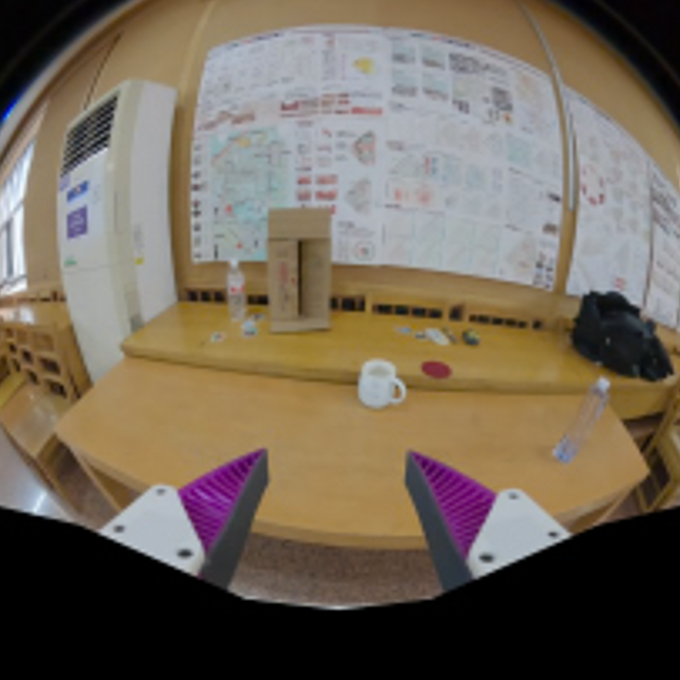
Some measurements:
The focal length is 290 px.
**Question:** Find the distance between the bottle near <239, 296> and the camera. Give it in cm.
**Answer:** 102.9 cm.

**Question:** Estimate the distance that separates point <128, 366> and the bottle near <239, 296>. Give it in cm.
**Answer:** 48.9 cm.

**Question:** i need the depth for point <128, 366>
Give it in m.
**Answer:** 0.820 m.

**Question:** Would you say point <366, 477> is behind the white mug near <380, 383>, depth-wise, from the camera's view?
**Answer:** No.

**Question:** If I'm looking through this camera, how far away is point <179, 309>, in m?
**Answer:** 1.169 m.

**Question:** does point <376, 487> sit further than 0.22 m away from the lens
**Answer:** Yes.

